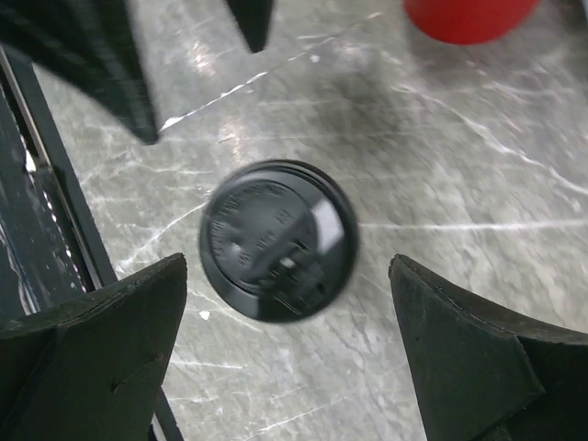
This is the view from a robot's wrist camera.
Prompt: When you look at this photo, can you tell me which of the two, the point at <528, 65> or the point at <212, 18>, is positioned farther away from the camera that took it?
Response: point at <212, 18>

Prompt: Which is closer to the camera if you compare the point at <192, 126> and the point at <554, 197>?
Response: point at <554, 197>

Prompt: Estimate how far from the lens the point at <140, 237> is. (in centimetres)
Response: 34.0

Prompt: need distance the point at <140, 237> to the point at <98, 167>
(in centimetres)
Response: 8.0

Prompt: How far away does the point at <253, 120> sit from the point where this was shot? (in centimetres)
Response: 31.1

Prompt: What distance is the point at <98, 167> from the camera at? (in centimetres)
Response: 34.5

